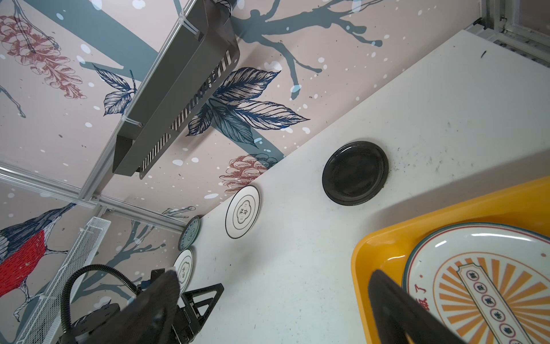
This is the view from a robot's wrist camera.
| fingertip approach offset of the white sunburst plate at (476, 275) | 9.5 centimeters. |
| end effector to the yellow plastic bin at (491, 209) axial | 13.0 centimeters. |
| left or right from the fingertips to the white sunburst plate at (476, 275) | Right. |
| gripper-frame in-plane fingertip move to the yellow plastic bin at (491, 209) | Right: 27.6 centimeters, down: 6.4 centimeters. |
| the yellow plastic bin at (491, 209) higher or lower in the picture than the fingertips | Higher. |
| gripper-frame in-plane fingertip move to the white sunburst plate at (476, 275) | Right: 25.6 centimeters, down: 13.3 centimeters. |
